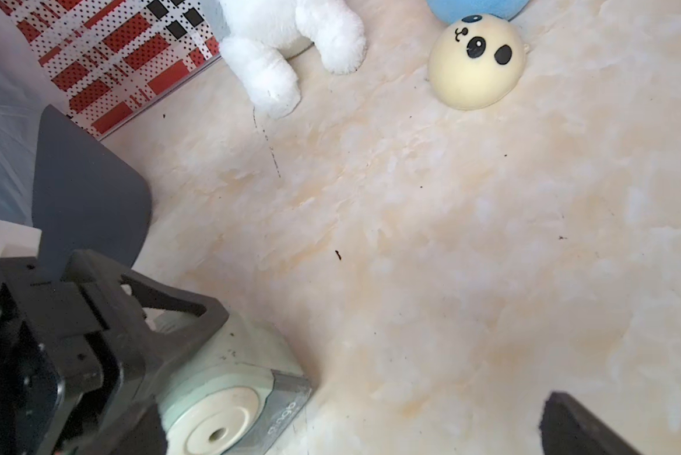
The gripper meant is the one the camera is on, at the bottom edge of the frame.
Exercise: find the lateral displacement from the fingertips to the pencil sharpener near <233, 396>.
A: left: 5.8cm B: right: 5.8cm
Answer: A
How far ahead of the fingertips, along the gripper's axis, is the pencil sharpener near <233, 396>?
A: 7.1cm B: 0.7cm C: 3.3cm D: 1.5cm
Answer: A
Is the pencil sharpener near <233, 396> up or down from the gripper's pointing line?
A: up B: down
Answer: B
